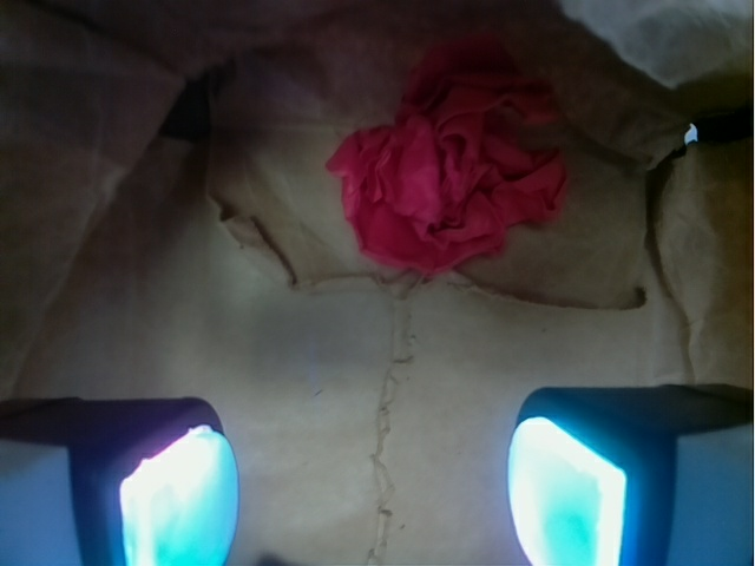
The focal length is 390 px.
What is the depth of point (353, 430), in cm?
13.0
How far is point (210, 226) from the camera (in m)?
0.12
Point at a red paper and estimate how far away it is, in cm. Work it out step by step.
Position in the image: (447, 190)
Edges: (371, 258), (542, 83)
Apparent span = sqrt((542 - 371)^2 + (258 - 83)^2) = 245 px
Physical span ≈ 5.8 cm
Depth = focal length * physical span / apparent span = 390 * 5.8 / 245 = 9.2 cm
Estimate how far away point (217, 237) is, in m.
0.13
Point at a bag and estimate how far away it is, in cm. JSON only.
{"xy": [106, 235], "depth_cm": 11.3}
